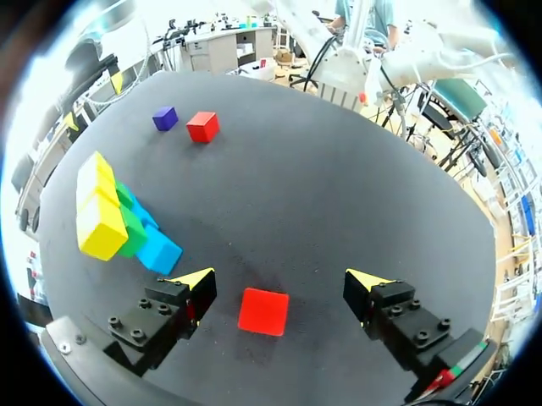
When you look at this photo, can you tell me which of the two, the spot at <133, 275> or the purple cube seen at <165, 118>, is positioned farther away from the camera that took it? The purple cube seen at <165, 118>.
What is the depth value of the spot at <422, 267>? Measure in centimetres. 14.2 centimetres.
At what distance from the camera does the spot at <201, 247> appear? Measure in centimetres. 15.0 centimetres.
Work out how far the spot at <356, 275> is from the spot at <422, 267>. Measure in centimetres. 12.5 centimetres.
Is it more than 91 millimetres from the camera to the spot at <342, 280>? Yes.
